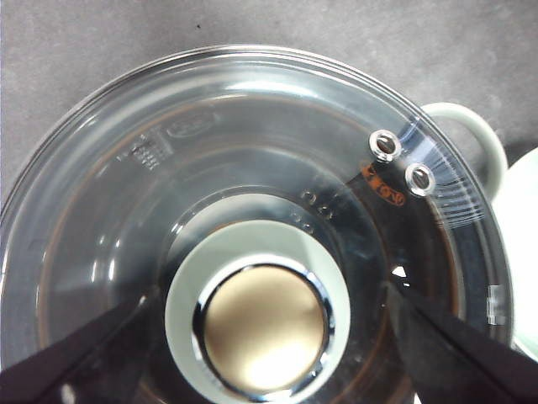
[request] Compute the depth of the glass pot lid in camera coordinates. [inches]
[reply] 10.0
